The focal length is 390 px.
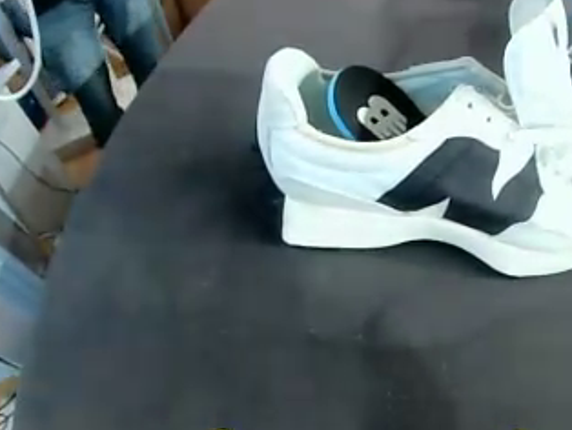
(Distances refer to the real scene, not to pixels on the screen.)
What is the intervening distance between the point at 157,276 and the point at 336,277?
0.138 metres

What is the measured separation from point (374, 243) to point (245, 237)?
97 mm

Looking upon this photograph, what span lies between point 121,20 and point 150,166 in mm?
977

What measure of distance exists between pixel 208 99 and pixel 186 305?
0.239 metres

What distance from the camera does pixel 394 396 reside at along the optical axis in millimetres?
202

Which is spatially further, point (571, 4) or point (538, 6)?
point (571, 4)

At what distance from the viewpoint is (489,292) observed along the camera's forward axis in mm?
229

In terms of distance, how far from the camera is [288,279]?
0.859 feet

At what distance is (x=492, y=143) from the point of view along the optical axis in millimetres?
190

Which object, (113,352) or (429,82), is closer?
(429,82)

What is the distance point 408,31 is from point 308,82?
30.2 centimetres

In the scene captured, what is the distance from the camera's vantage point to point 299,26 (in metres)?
0.482

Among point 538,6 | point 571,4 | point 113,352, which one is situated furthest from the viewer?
point 571,4

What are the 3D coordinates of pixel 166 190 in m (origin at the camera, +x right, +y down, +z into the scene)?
(-0.108, -0.026, 0.337)

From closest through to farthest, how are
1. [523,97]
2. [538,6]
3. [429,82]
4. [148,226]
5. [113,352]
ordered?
[538,6] → [523,97] → [429,82] → [113,352] → [148,226]

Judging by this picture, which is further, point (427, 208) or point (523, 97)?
point (427, 208)

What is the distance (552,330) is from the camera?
0.665ft

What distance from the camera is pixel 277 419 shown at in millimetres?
208

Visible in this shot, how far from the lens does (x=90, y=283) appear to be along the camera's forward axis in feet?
0.977

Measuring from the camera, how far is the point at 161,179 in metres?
0.347

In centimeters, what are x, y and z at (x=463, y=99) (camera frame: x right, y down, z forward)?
(9.0, -6.7, 18.5)

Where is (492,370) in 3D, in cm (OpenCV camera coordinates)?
(12.7, 9.4, 19.8)

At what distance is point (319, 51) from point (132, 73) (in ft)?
3.451
